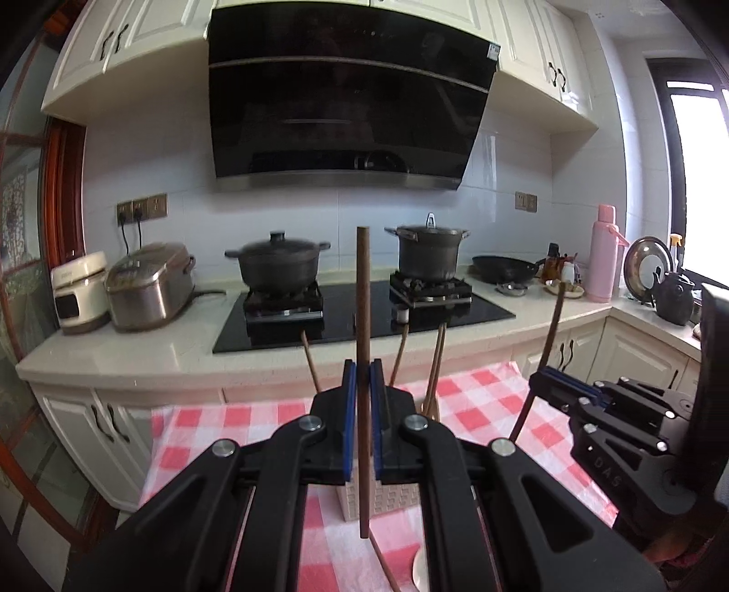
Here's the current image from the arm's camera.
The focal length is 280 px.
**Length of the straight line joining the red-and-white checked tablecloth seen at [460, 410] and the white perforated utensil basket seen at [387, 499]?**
11.3 inches

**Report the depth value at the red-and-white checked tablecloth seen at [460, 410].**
20.4 inches

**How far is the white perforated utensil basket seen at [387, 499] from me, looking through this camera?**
11.4 inches

